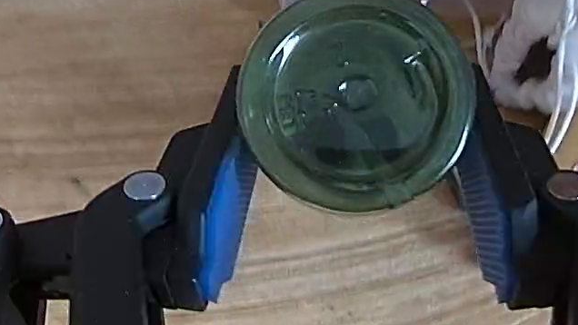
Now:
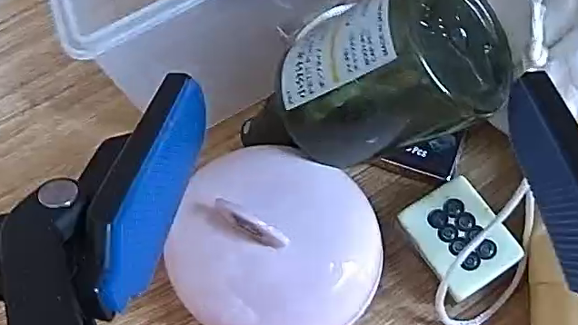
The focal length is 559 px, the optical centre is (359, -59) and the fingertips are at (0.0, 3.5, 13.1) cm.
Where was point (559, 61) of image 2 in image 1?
[576, 31]
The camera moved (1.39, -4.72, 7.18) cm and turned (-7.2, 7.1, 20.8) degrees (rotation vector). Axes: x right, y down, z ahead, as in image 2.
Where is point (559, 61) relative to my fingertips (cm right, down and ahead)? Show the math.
Same point in image 1: (576, 31)
Lens distortion: noticeable, but triangulation still works here
Without the rotation = (576, 31) rotated by (7.2, -7.1, -20.8) degrees = (505, -108)
Shift in y = -108 - 61 = -169 px
Pixels from centre = -108 - (-59) = -49 px
Depth = (focal length × move down - pixels from centre × move ahead) / shift = (559 × (-4.72) - (-49) × 7.18) / (-169) = (-2638.48 - (-351.82)) / (-169) = -2286.66 / (-169) = 13.5 cm
Right of the camera ≈ 5.2 cm
Down from the camera ≈ 3.1 cm
From the fingertips = (right, down, depth) - fingertips = (5.2, 3.1, 13.5) - (0.0, 3.5, 13.1) = (5.2, -0.4, 0.4) cm
If I closed now, would that point be between the fingertips? no
